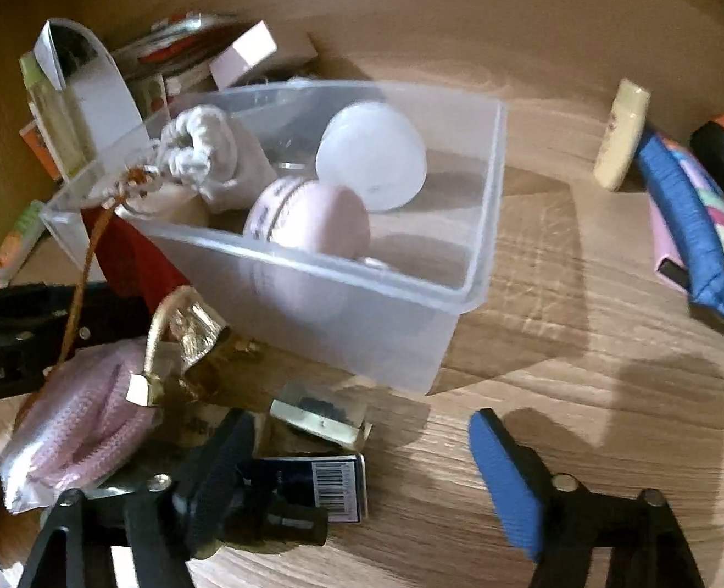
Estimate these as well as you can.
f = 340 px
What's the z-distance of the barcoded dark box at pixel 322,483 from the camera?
roughly 104 mm
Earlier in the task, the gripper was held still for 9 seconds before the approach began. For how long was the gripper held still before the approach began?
The gripper was held still for 9 seconds.
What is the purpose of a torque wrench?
A torque wrench is used to tighten a fastener to a specified torque.
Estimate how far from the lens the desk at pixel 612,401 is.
roughly 125 mm
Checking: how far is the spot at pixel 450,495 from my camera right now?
roughly 110 mm
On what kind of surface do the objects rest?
The objects rest on a light brown surface with a wood grain.
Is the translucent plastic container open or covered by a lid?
The translucent plastic container is open at the top.
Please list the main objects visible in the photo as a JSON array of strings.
["translucent plastic container", "pink macaron-shaped item", "round white item", "gathered white fabric item", "dark box with a barcode", "pink item in clear plastic", "small cream-coloured tube", "blue item", "gold-coloured metallic item", "black gripper fingers"]
